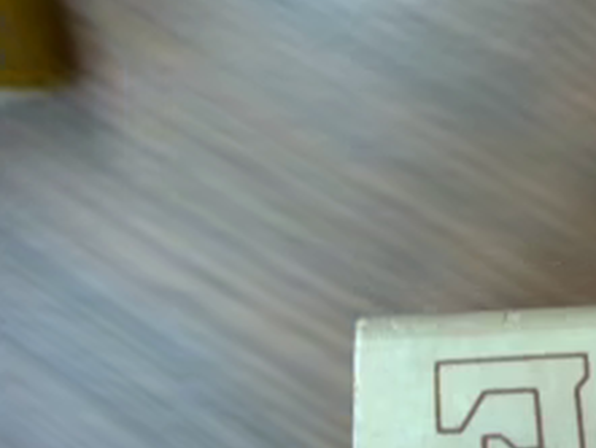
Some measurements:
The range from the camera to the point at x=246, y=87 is thirteen centimetres.
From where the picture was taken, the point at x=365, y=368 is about ten centimetres away.
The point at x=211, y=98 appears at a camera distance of thirteen centimetres.
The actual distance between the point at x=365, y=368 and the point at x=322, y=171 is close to four centimetres.
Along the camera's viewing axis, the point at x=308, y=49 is thirteen centimetres out.
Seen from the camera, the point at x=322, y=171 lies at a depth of thirteen centimetres.
